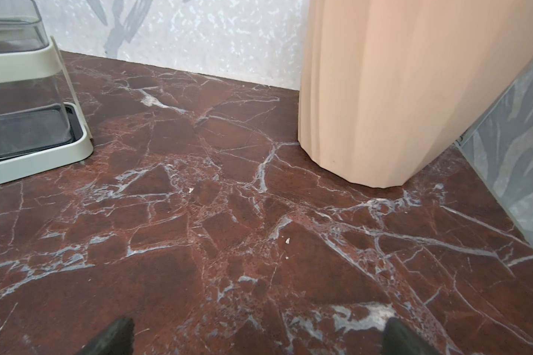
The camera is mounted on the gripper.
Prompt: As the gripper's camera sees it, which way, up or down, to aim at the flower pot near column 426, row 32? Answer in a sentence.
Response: For the fingers to point right at the flower pot, the wrist-cam view says move up.

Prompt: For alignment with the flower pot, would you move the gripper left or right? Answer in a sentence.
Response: To grasp the flower pot, the jaws have to slide right.

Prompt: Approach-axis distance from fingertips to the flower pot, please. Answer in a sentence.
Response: Moving straight along its axis, the tool tip reaches the level of the flower pot after 0.122 m.

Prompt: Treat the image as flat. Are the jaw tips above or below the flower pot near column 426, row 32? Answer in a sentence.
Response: In the image, the jaw tips are below the flower pot near column 426, row 32.

